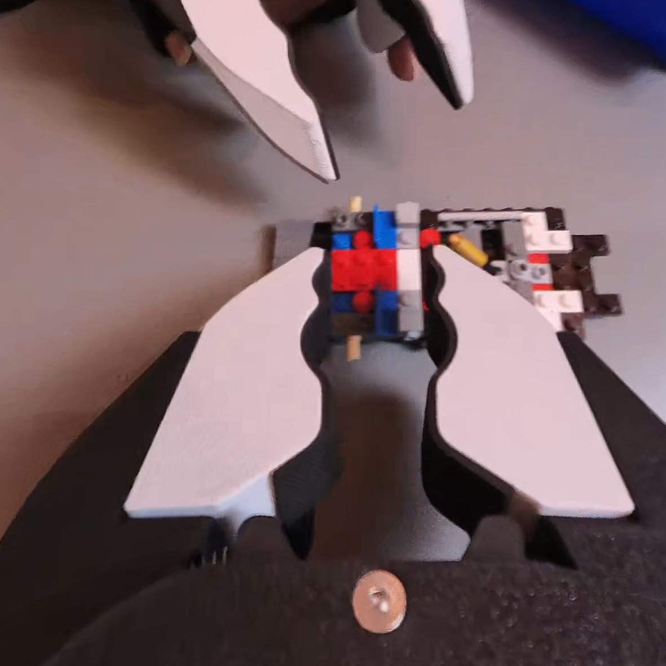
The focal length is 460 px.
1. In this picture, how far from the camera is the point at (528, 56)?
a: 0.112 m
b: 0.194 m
b
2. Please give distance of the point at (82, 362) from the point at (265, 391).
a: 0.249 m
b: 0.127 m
b
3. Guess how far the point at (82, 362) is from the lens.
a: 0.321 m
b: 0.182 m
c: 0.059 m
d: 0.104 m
b
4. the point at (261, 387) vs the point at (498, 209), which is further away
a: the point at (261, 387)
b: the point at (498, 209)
b
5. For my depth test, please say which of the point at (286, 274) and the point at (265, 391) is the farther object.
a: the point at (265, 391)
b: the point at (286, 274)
b
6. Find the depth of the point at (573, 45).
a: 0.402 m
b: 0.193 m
b
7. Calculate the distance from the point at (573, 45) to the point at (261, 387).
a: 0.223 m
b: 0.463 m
a
